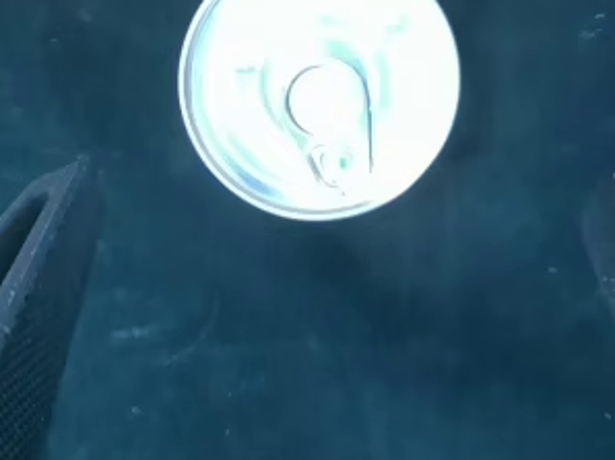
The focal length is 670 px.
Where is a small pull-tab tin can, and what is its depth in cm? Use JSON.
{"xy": [318, 71], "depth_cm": 15.7}
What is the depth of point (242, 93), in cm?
15.9
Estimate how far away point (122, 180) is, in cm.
20.4
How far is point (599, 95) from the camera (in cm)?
19.4
